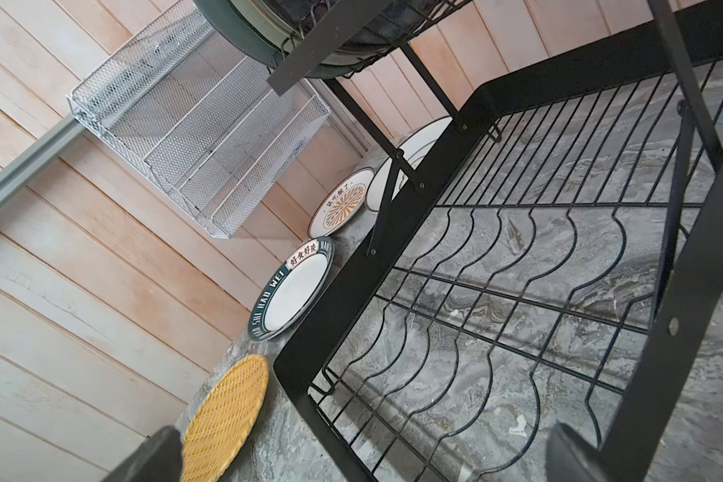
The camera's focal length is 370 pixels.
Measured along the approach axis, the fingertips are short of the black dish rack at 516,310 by 0.18 m.
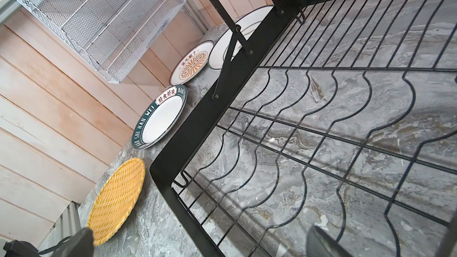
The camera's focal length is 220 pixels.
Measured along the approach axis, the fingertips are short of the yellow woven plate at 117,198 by 0.29 m.
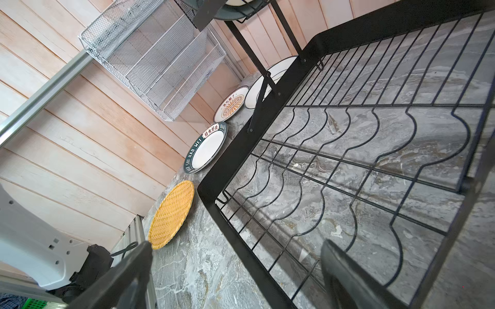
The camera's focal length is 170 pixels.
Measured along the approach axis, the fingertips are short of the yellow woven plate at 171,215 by 0.29 m.
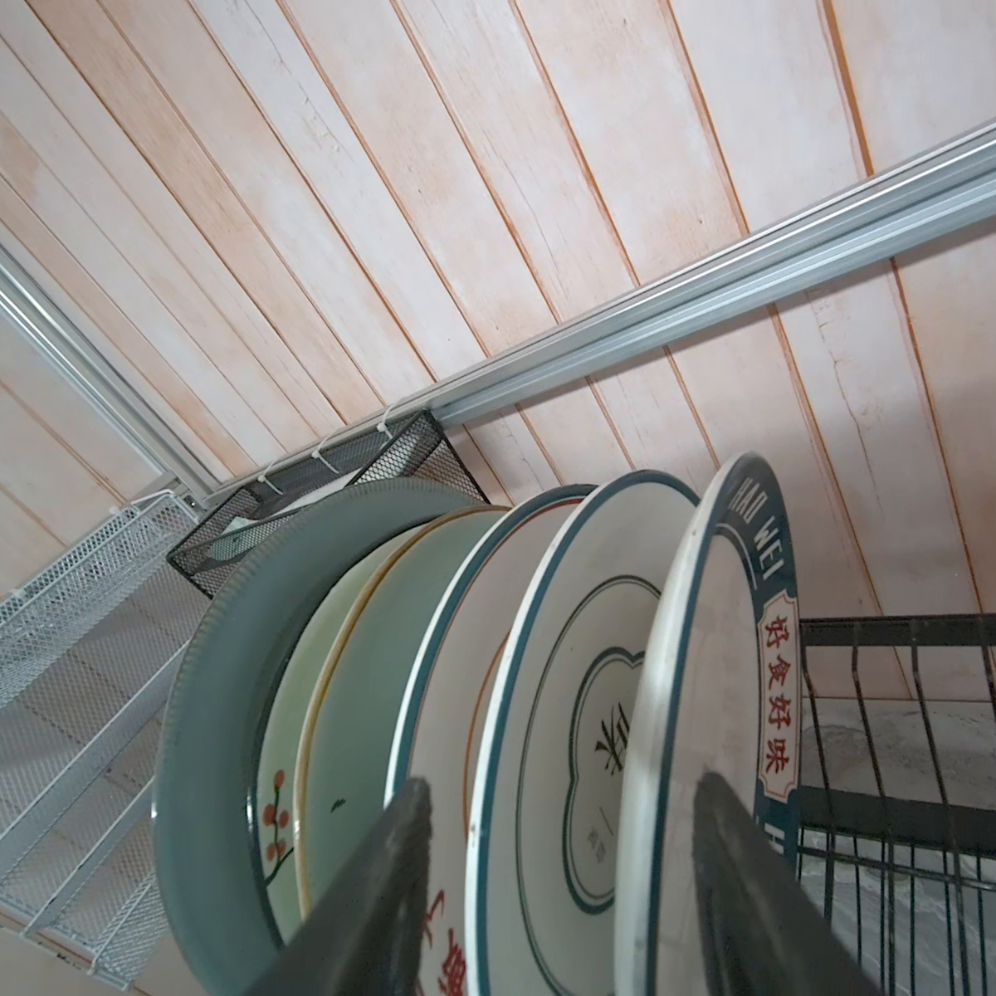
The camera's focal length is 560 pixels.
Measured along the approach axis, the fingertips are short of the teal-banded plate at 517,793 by 0.02 m.
